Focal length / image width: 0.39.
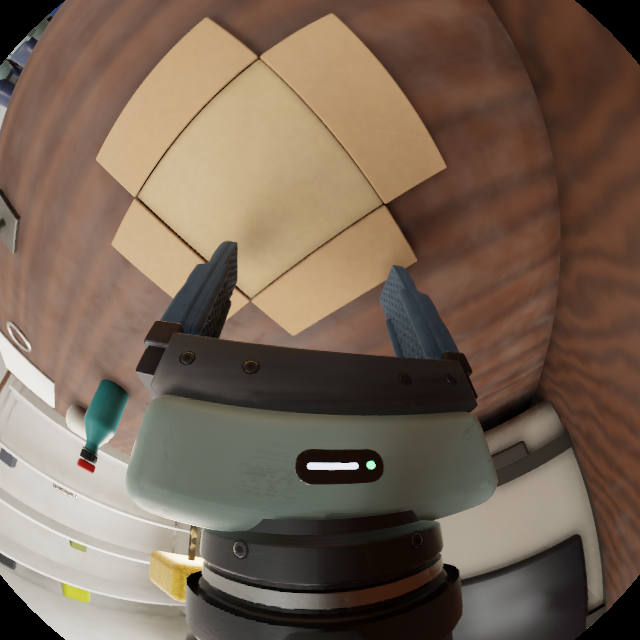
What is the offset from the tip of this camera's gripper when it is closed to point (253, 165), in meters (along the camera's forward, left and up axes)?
(-0.029, 0.035, 0.061)

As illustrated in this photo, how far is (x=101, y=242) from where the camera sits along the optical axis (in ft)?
0.467

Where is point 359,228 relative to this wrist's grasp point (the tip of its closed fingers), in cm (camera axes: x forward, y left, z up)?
(-0.1, -2.9, 2.8)

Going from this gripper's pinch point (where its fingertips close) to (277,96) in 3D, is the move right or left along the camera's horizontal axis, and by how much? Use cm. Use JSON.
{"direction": "left", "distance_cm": 1.9}

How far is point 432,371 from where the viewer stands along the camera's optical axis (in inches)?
2.81

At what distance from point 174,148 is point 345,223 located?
122 millimetres

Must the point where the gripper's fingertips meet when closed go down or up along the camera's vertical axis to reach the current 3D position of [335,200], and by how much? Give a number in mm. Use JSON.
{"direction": "up", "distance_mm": 43}

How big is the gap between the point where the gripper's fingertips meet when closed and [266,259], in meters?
0.038

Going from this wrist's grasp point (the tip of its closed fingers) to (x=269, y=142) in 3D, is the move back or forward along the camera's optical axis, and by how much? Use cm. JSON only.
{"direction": "back", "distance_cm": 3.7}

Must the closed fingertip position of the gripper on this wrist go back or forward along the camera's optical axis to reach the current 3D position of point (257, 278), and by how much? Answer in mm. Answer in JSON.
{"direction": "forward", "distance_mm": 25}

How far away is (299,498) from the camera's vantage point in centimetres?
3.9

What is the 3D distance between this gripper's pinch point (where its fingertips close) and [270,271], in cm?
3.8

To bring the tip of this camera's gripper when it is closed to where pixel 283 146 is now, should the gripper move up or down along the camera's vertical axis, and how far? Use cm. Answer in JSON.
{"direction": "up", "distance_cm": 6.9}

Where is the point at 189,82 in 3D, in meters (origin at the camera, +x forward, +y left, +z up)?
(0.078, 0.074, 0.134)

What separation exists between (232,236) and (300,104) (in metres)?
0.095

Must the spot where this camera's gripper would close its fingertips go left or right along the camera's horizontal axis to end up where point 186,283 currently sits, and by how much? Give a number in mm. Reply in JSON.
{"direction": "left", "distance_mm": 55}

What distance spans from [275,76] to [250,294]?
153 mm

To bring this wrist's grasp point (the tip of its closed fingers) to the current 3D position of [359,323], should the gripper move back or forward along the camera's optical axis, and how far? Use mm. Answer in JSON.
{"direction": "forward", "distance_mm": 62}

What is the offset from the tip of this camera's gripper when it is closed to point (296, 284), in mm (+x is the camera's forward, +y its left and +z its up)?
(26, 13, -5)

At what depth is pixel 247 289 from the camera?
18.1 cm
